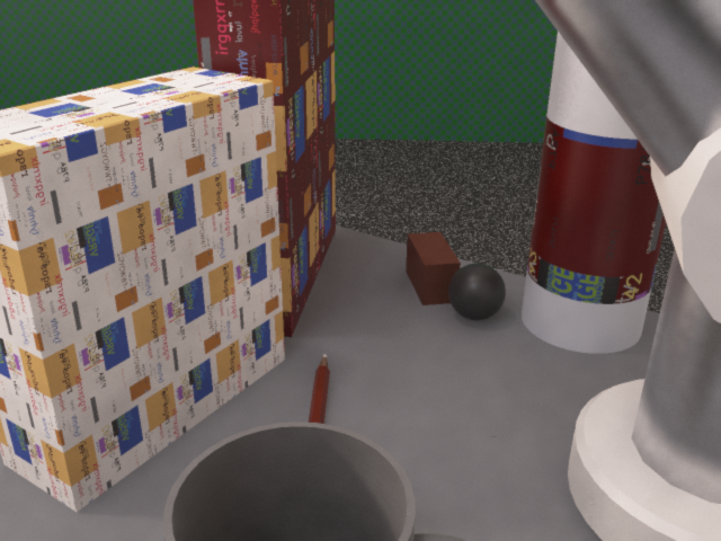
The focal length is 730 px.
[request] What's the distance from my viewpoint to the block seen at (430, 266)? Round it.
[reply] It's roughly 22in from the lens.
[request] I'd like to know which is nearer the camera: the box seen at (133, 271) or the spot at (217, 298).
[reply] It's the box seen at (133, 271).
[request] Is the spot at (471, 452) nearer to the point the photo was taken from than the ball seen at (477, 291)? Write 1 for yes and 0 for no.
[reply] 1
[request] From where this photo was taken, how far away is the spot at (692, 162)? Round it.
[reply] I'd say 11in.
